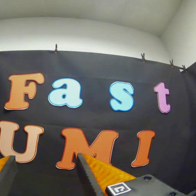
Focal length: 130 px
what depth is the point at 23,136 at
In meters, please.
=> 0.702 m.
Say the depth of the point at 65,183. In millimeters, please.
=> 673 mm.
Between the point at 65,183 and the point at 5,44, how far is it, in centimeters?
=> 232.0 cm.
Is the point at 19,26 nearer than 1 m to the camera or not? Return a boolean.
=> False
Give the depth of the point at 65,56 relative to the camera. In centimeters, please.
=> 102.2 cm.
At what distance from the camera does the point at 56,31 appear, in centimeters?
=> 193.6 cm.
